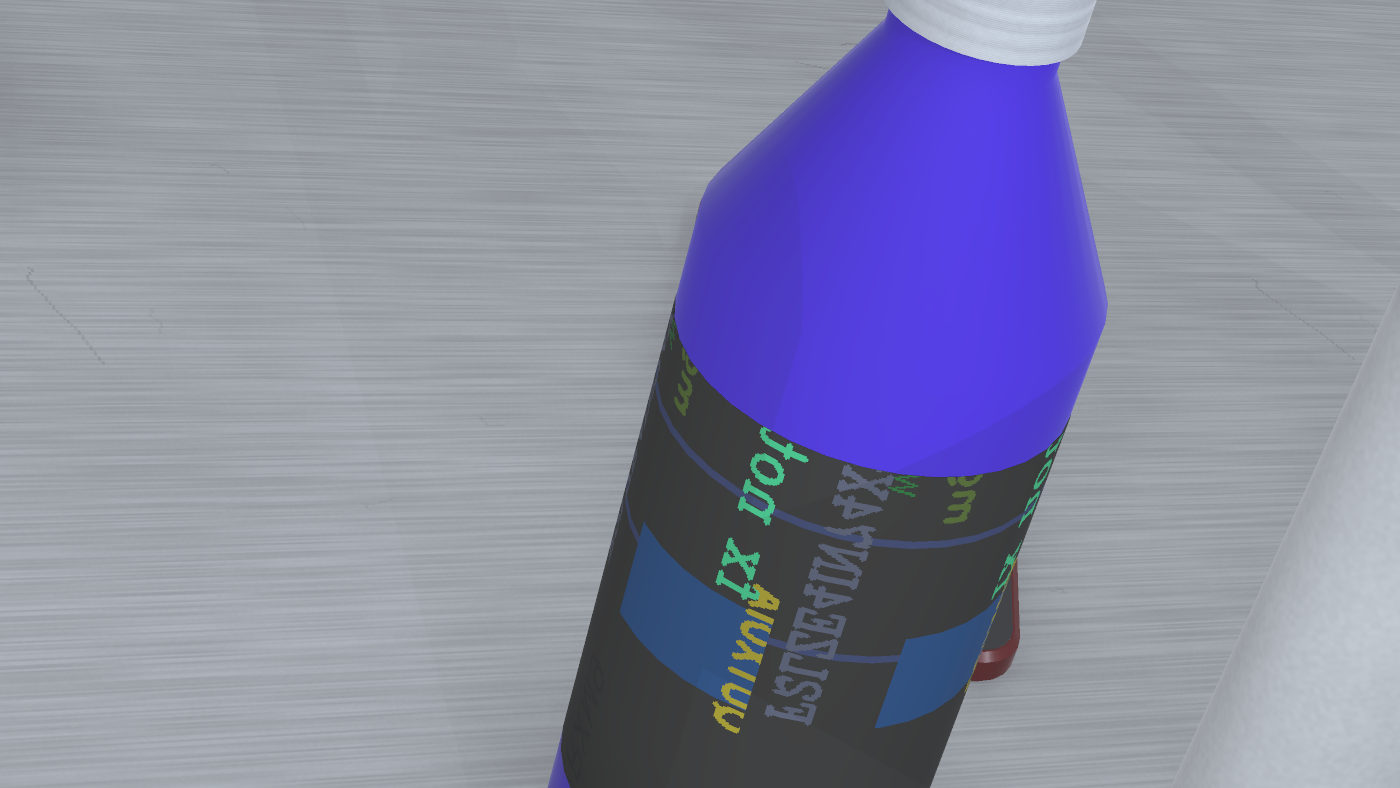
camera-to-point (1099, 221) distance: 68.3 centimeters
camera depth of point (761, 626): 40.5 centimeters
farther one between point (582, 587) and point (1027, 410): Point (582, 587)
point (1133, 71) distance to camera: 75.9 centimeters
spatial distance point (1133, 71) to point (760, 537): 39.8 centimeters
point (752, 475) depth: 39.2 centimeters
